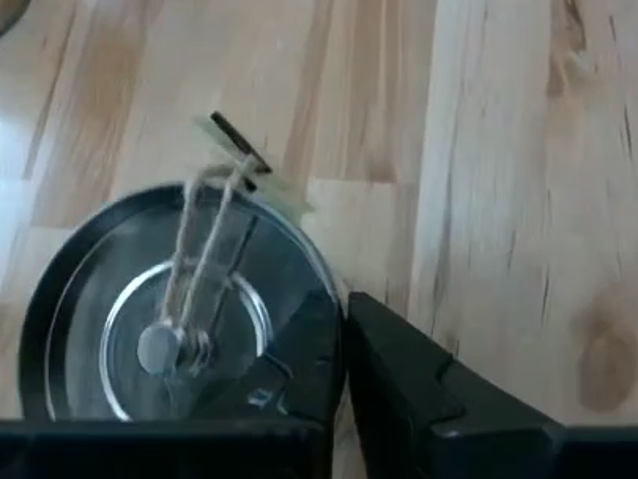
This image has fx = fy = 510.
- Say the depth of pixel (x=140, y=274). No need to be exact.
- ~13 centimeters
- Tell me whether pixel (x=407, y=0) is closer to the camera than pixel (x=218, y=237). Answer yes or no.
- no
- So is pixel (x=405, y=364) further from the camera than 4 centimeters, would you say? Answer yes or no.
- yes
